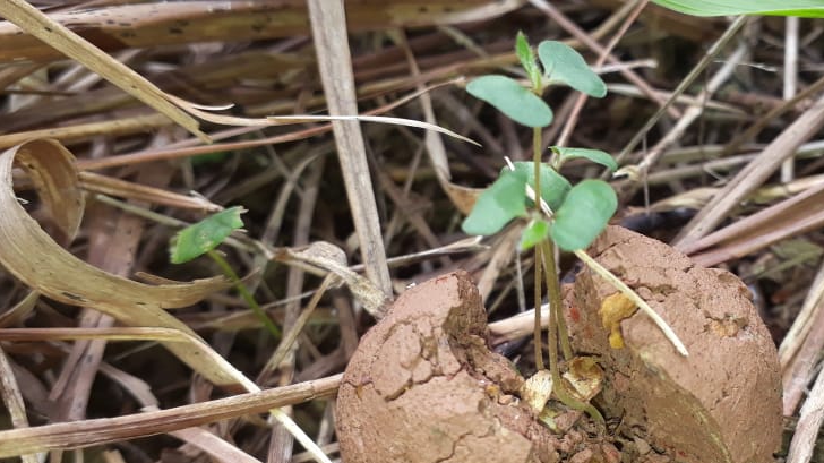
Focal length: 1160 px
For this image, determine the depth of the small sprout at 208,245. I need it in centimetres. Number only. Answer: 13.5
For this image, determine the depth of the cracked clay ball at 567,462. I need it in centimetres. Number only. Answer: 11.8
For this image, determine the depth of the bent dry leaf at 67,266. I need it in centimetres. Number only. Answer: 13.5
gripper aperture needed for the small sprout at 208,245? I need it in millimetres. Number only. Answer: 10
